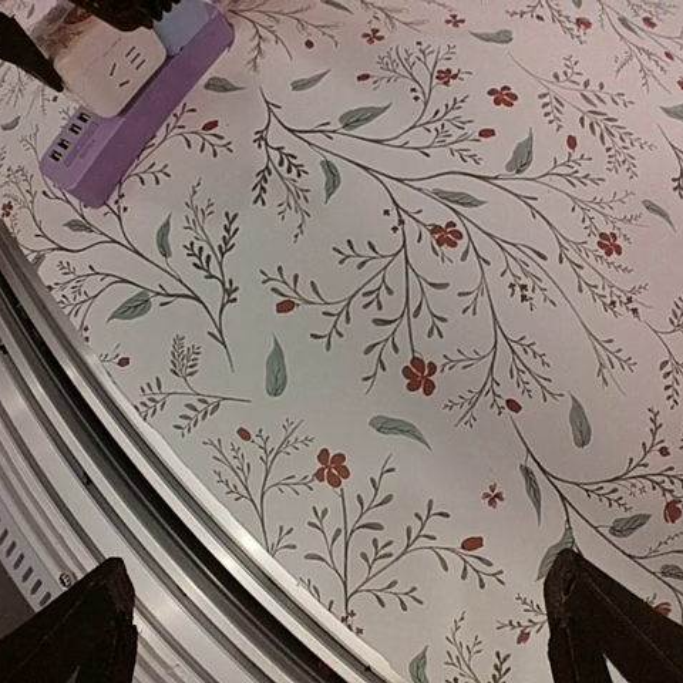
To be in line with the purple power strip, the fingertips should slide 0.15 metres to the left.
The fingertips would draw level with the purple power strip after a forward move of 0.22 metres.
